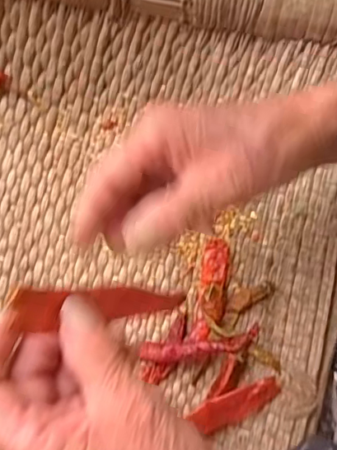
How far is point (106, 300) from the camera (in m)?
0.256
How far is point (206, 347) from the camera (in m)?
0.336
